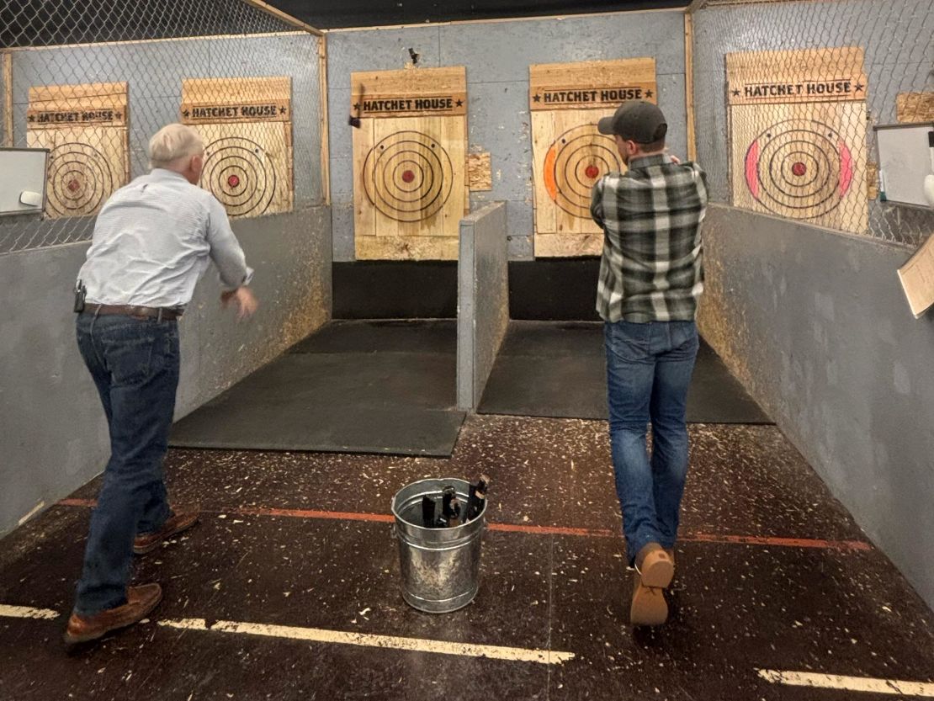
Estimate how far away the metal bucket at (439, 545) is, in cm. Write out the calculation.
Edge pixels: (440, 477), (440, 614)
True size ≈ 38.1 cm
Size in the image = 614 − 477 = 137 px
Focal length ≈ 670 px
Depth = focal length × true size / size in the image = 670 × 38.1 / 137 = 186.3 cm
